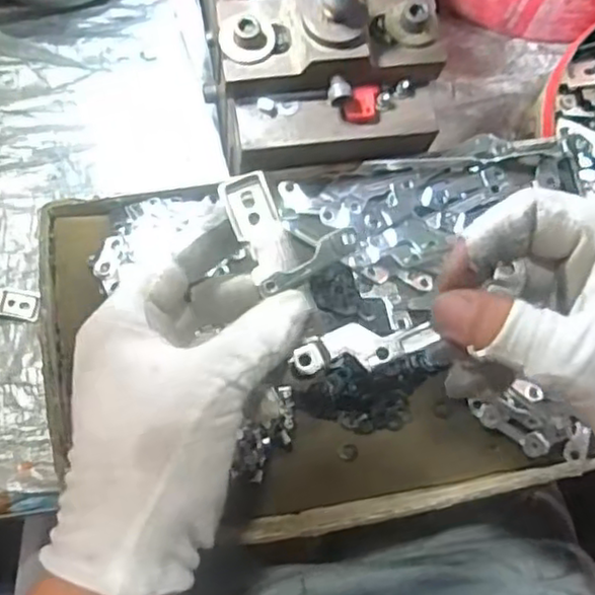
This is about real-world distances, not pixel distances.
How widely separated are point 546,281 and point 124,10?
388mm

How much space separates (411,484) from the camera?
363mm

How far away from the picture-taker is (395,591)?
0.490 m

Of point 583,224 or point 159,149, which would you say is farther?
point 159,149

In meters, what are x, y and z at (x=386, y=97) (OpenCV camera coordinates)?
(0.047, -0.108, 0.384)

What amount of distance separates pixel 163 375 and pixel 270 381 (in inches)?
2.16

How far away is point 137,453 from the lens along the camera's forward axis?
0.747 ft

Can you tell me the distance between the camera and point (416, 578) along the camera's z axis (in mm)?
492

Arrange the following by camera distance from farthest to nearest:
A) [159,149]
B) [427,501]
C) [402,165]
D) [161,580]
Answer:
[159,149] > [402,165] > [427,501] > [161,580]

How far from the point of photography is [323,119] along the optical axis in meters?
0.383

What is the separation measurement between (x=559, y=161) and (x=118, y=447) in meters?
0.303

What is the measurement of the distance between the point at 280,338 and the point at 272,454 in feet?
0.378

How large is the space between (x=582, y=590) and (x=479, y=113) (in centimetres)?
35.0

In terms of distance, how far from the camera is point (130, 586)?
22.4cm

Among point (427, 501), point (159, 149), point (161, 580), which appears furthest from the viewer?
point (159, 149)

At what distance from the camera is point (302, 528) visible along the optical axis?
0.343 meters

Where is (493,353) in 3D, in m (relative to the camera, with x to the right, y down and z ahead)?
(0.070, 0.021, 0.257)

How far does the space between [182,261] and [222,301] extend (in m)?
0.024

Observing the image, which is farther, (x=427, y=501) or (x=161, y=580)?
(x=427, y=501)

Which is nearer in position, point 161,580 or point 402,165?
point 161,580

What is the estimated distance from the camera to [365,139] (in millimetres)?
382

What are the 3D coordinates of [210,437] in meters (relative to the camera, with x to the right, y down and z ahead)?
(-0.031, 0.048, 0.233)

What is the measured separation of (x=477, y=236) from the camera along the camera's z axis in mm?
265
